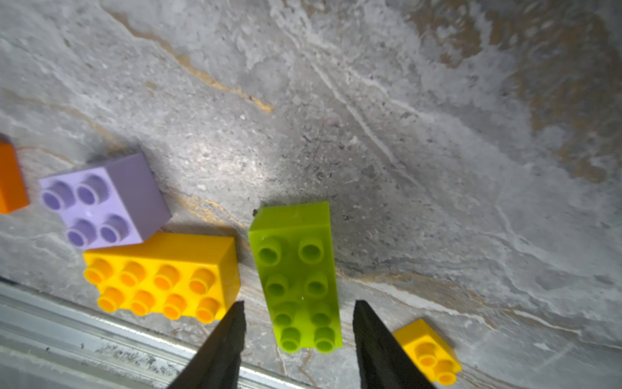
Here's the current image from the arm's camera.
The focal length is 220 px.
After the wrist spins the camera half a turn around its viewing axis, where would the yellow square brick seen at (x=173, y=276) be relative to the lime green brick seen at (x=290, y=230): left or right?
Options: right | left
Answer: right
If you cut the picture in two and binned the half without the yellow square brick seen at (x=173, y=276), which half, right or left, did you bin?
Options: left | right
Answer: right
